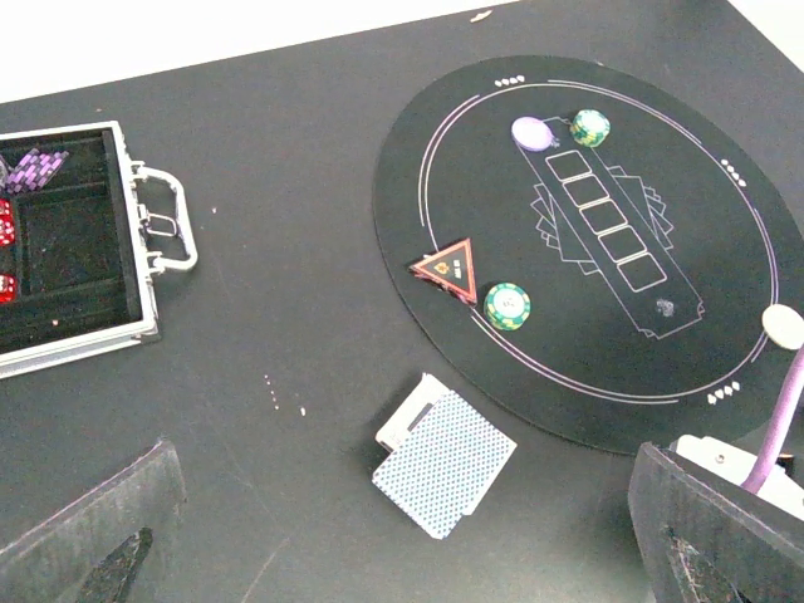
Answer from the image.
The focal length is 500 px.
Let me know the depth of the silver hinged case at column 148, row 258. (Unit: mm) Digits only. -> 399
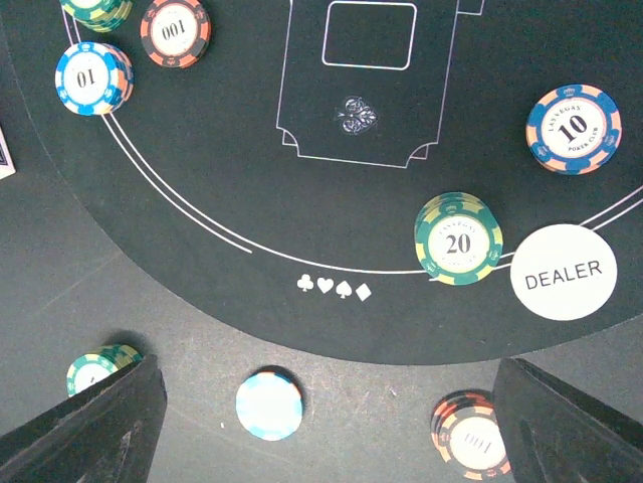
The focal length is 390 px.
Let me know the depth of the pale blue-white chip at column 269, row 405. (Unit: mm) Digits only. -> 225
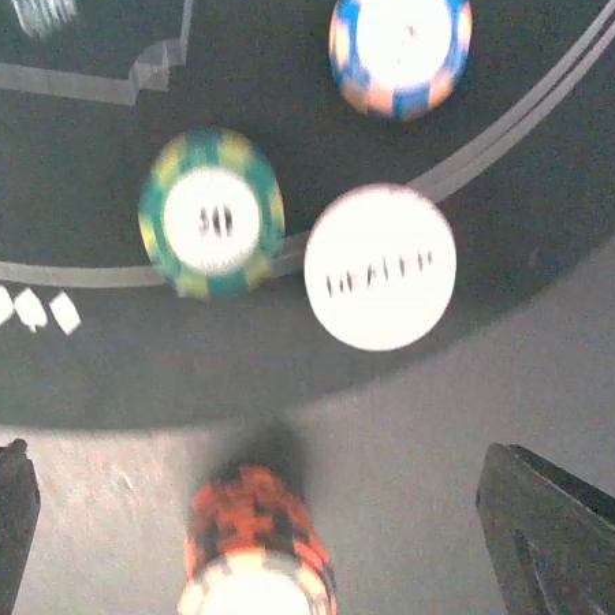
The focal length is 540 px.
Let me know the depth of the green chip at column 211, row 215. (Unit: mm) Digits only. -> 146
